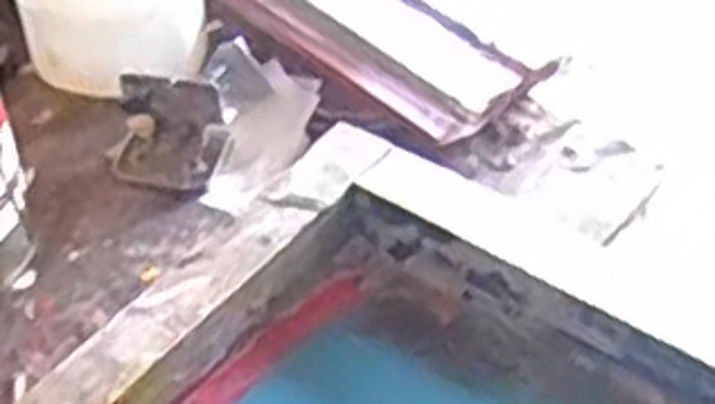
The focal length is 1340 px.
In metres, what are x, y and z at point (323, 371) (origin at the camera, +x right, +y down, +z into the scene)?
(-0.016, 0.081, 0.646)

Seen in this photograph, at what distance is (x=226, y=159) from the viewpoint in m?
0.756

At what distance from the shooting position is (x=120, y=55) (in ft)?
2.594

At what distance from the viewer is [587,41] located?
200.7 cm

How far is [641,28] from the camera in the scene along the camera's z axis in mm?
2014

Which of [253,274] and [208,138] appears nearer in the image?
[253,274]

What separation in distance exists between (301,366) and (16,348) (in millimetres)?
146

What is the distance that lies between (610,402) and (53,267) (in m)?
0.297

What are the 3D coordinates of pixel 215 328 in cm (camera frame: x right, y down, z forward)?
(-6.8, 6.0, 64.2)

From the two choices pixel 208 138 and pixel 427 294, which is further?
pixel 208 138

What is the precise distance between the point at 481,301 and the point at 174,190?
0.611 feet

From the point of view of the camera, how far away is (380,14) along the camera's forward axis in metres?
0.785

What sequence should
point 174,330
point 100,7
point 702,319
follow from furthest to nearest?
point 100,7, point 702,319, point 174,330

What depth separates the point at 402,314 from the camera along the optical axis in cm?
67.1

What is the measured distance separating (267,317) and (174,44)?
0.204 meters

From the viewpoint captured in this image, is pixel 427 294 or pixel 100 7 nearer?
pixel 427 294

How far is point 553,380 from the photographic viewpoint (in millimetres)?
643

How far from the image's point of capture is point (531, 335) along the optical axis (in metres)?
0.659

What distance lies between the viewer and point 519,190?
0.734 metres

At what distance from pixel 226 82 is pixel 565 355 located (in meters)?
0.272

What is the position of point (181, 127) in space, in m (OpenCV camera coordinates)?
(-0.099, -0.042, 0.757)

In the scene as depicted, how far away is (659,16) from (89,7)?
1.398m

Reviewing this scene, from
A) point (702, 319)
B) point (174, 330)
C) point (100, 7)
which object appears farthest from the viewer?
point (100, 7)
